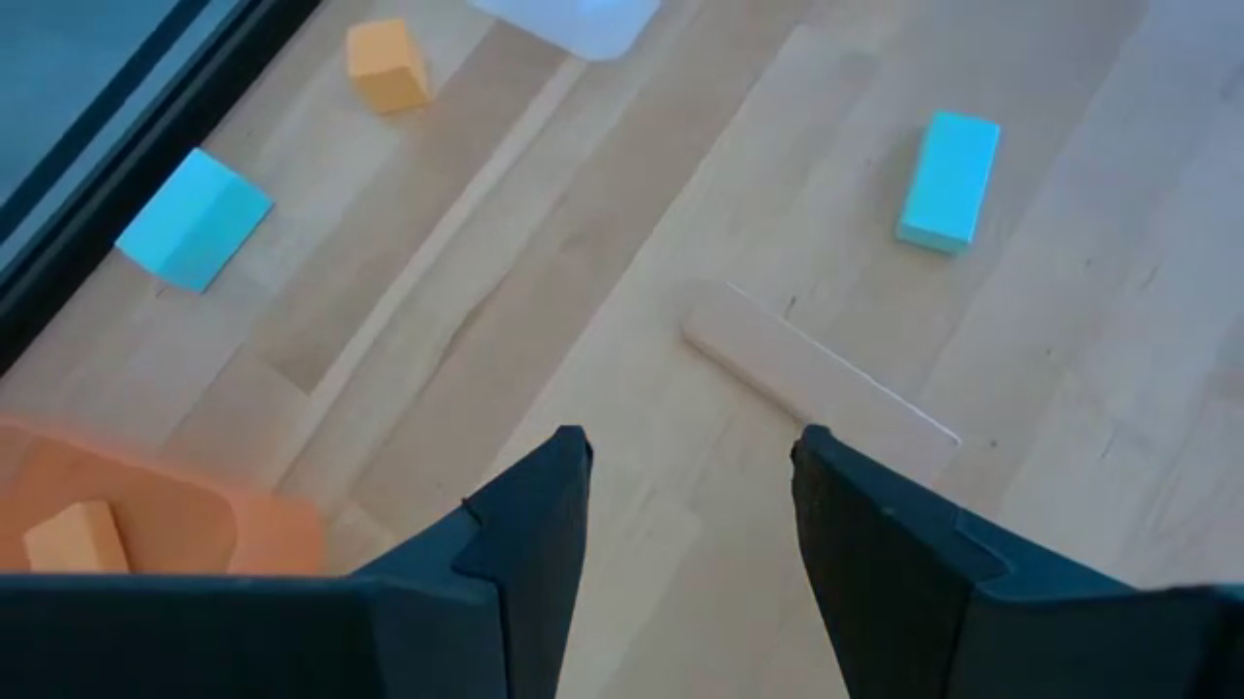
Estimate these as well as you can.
> Putting the orange block located at 78,534 and the long wooden block located at 817,379 in a lunchbox without changing their sideways order in the image, on which side does the orange block located at 78,534 end up: left or right?
(A) left
(B) right
A
> To reach the orange block located at 78,534 starting at the teal block located at 949,179, which would be the wrong way to move in the image, left or right?
(A) right
(B) left
A
> If the hand sits mid-frame, which side of it, right or left, has less room to spare because of the long wooden block located at 817,379?
(A) left
(B) right
B
> Trimming the picture strip by strip from its bottom, does the orange block located at 78,534 survive longer than the teal block located at 949,179?
(A) yes
(B) no
B
